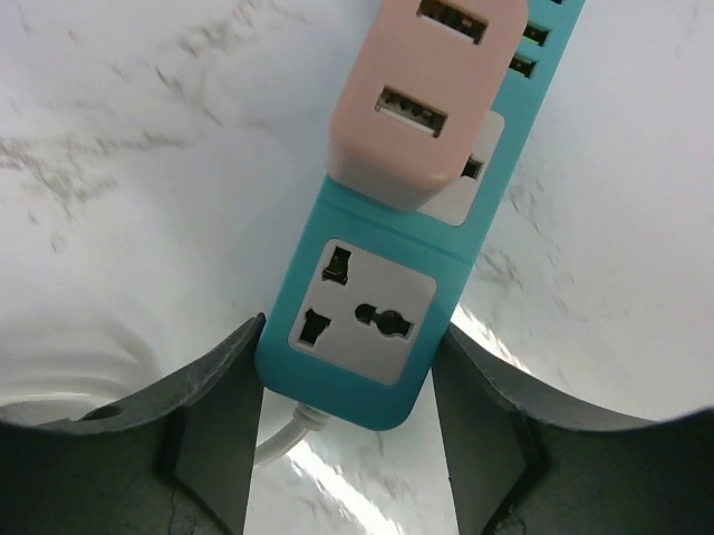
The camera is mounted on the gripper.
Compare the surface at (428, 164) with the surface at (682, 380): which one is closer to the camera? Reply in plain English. In the comparison between the surface at (428, 164) and the surface at (682, 380), the closer to the camera is the surface at (428, 164).
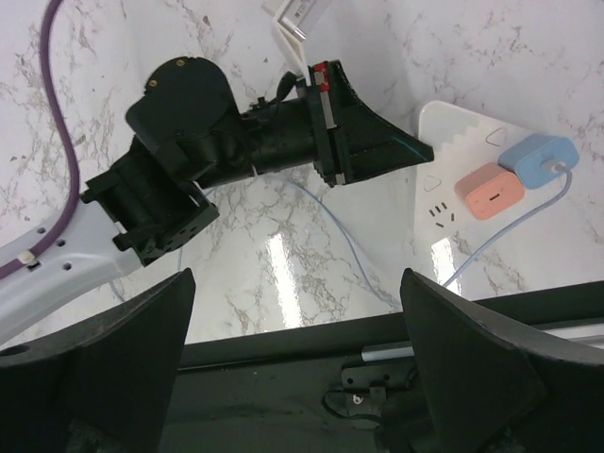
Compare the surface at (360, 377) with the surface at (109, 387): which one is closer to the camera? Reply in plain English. In the comparison between the surface at (360, 377) and the surface at (109, 387), the closer to the camera is the surface at (109, 387).
